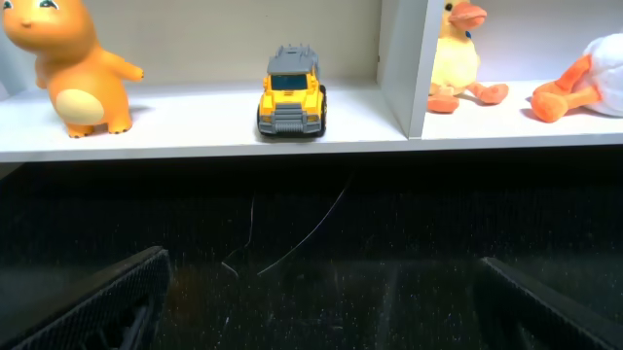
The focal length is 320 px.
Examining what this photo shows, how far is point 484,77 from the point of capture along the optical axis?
0.42 meters

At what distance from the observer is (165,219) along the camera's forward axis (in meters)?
0.36

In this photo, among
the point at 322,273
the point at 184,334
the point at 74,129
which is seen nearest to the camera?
the point at 184,334

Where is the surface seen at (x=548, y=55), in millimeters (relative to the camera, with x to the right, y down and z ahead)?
(314, -155, 402)

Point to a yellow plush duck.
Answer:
(458, 58)

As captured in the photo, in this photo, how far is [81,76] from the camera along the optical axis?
0.958ft

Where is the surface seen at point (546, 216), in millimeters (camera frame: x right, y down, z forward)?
(258, 43, 333)

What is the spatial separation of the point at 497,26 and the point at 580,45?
11.2 cm

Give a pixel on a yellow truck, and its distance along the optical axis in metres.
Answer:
(291, 91), 0.287 metres

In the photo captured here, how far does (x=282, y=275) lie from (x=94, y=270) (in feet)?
0.59

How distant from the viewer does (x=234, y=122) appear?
1.112 ft

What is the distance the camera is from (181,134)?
320 millimetres

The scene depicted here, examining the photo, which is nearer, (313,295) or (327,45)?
(313,295)

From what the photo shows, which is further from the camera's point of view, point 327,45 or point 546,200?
point 327,45

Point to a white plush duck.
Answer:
(584, 83)

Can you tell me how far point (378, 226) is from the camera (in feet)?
1.09

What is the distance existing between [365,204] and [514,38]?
283 millimetres

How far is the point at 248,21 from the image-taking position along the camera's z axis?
0.41 meters

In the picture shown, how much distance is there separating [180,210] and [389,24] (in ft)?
1.04

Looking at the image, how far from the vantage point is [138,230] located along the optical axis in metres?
0.34
